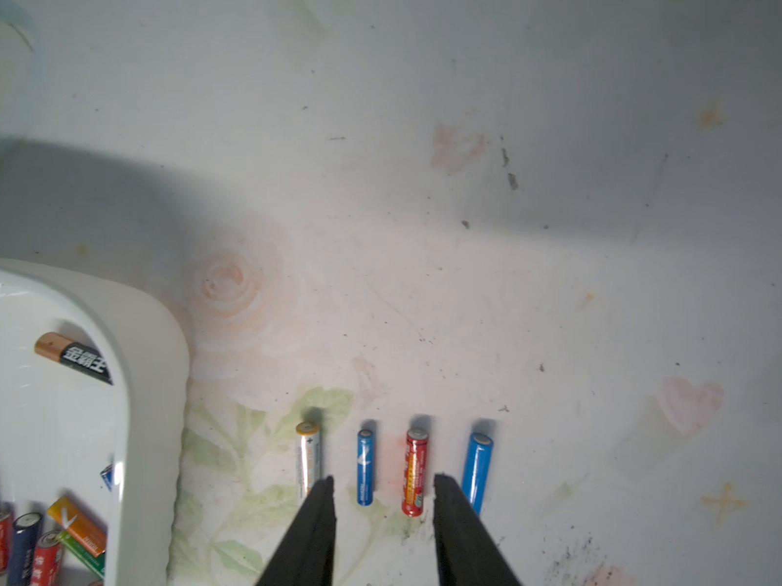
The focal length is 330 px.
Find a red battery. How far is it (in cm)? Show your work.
Location: (415, 454)
Opposite edges: (411, 516), (418, 428)
Apparent size = sqrt((418 - 411)**2 + (516 - 428)**2) = 88 px
True size ~ 5.1 cm
Distance from the camera = focal length * true size / apparent size = 330 * 5.1 / 88 = 19.1 cm
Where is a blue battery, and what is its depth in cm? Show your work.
Location: (366, 436)
Opposite edges: (365, 505), (366, 429)
Apparent size = sqrt((366 - 365)**2 + (505 - 429)**2) = 76 px
True size ~ 4.6 cm
Distance from the camera = focal length * true size / apparent size = 330 * 4.6 / 76 = 20.0 cm
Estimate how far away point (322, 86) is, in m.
0.18
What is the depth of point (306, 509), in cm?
7.9
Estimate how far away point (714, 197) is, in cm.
17.9
